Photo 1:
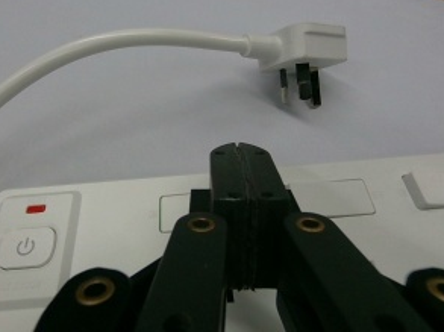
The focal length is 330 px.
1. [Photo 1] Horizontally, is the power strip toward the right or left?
Right.
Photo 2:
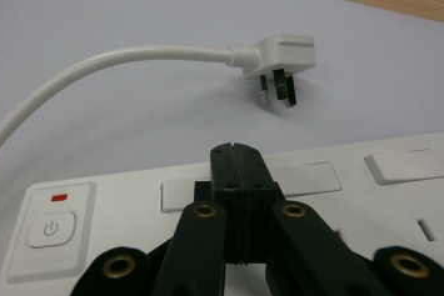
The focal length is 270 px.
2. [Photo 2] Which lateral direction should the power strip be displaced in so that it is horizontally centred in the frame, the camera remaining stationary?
Left.
